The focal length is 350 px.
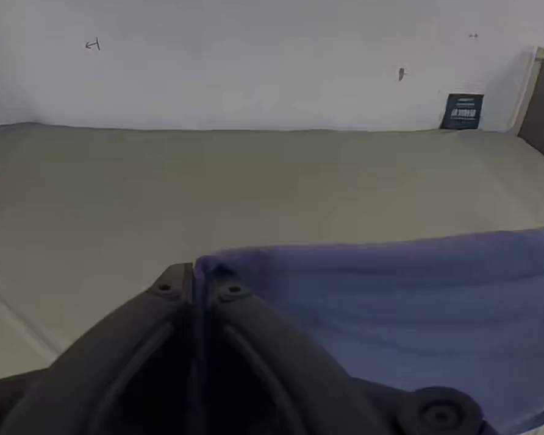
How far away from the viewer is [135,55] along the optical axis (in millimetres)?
857

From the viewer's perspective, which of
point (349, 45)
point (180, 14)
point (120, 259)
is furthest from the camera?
point (349, 45)

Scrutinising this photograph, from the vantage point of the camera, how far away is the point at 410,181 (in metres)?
0.90

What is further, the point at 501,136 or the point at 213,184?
the point at 501,136

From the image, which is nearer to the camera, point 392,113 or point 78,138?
point 78,138

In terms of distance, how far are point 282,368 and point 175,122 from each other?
1052mm

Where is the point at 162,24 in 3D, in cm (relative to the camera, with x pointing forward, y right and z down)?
(80.8, -29.2, -52.5)

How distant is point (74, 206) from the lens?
0.70 metres

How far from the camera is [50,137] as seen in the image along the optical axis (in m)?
0.89

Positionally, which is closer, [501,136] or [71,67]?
[71,67]

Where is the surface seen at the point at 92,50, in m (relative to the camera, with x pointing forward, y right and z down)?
(0.824, -0.519, -0.472)

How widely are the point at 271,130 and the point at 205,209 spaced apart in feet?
1.47

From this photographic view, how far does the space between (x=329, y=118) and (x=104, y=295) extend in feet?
2.79

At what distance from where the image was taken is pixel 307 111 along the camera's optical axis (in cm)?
106.2

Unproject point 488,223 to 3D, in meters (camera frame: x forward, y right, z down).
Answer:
(0.785, 0.543, 0.048)

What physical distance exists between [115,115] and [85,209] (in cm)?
42.9

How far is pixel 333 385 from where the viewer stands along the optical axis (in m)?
0.07

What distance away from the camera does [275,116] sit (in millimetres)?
1056

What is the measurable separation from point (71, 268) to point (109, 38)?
0.66 metres

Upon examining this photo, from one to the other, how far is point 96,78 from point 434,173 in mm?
1042

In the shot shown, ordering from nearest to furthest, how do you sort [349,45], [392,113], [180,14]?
[180,14] < [349,45] < [392,113]

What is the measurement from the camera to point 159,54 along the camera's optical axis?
2.847ft

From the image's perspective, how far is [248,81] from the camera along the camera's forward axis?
3.171ft
